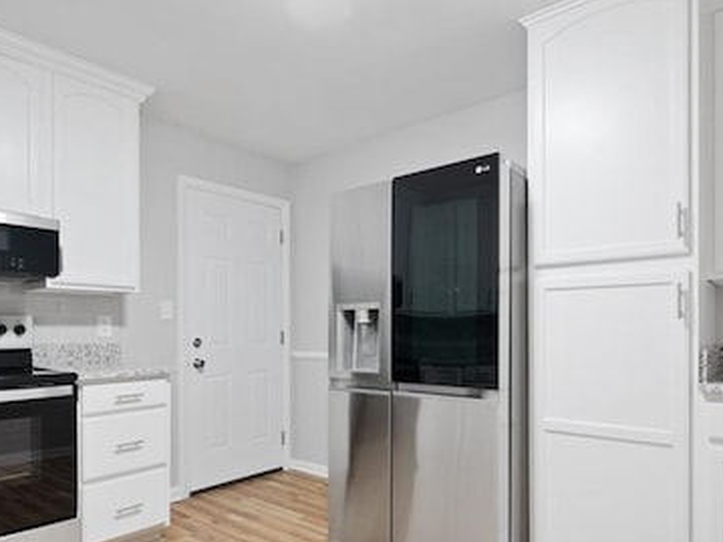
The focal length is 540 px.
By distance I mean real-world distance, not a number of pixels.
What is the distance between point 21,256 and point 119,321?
0.88 m

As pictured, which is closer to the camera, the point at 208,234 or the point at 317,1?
the point at 317,1

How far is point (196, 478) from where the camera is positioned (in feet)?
11.7

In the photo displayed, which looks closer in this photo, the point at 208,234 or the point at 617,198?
the point at 617,198

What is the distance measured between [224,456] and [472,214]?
2.57 meters

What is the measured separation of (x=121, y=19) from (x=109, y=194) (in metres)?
0.86

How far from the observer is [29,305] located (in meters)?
2.83

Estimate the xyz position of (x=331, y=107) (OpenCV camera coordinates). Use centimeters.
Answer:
(-19, -98, 348)

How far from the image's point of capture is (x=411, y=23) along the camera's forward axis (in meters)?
2.57

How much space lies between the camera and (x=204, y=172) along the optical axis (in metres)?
3.89

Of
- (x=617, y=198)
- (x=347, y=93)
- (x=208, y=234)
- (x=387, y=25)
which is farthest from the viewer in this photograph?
(x=208, y=234)

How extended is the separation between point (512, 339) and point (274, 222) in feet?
8.38

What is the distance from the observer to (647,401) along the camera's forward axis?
2040 millimetres

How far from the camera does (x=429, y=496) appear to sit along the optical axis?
7.63 ft

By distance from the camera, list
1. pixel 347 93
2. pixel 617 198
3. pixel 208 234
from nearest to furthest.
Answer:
1. pixel 617 198
2. pixel 347 93
3. pixel 208 234

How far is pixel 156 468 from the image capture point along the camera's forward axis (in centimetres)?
270

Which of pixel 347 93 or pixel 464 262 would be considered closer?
pixel 464 262

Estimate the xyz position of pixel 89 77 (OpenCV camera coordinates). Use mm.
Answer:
(-1394, -969, 2903)

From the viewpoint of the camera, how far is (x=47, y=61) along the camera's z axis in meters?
2.75

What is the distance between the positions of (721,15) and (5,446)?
3.38 m

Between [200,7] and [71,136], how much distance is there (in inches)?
38.0

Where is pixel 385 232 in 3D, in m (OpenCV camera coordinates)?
(0.11, -0.17, 2.63)

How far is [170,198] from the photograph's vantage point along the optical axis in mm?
3664
